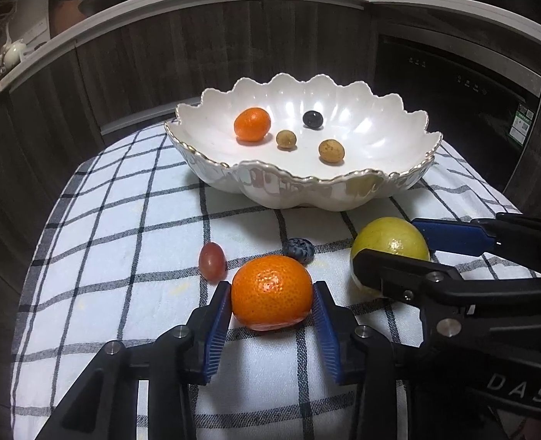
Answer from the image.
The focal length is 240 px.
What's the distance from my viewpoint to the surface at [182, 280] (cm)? about 15.7 centimetres
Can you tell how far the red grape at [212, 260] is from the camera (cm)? about 15.4 centimetres
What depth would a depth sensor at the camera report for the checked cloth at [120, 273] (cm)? about 15.9 centimetres
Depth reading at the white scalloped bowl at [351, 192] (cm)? about 13.9 centimetres
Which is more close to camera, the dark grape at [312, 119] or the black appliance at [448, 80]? the dark grape
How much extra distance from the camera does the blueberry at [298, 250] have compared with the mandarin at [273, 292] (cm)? about 5.3 centimetres
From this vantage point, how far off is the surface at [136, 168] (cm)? about 26.6 centimetres
